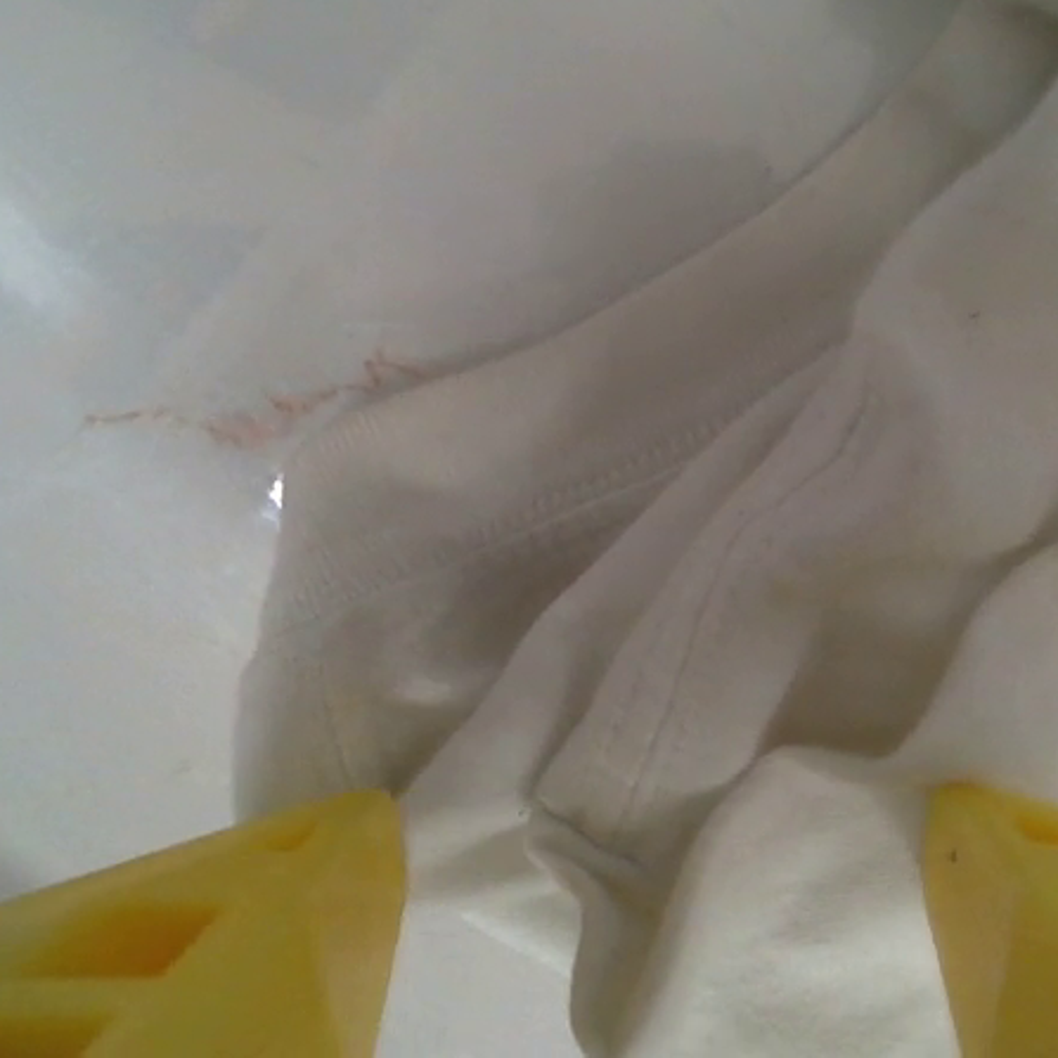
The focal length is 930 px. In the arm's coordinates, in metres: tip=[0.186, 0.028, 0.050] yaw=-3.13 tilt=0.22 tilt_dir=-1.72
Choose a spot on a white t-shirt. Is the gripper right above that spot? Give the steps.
White t-shirt: at (990, 472)
Spot straight below the gripper: (657, 761)
Offset right in the picture ≈ 0.040 m
Offset up in the picture ≈ 0.032 m
Picture right, in the arm's axes = (cos(yaw), sin(yaw)) = (cos(-3.13), sin(-3.13)) = (-1.000, -0.012)
Picture up, in the arm's axes = (-sin(yaw), cos(yaw)) = (0.012, -1.000)
Move = offset right × picture right + offset up × picture up = 0.040 × (-1.000, -0.012) + 0.032 × (0.012, -1.000) = (-0.040, -0.032) m
Target = tip + move = (0.186, 0.028) + (-0.040, -0.032) = (0.146, -0.004) m
Length of the move = √((-0.040)² + (-0.032)²) = 0.051 m
Lined up (within 0.02 m)? 0.051 ≥ 0.02, so no
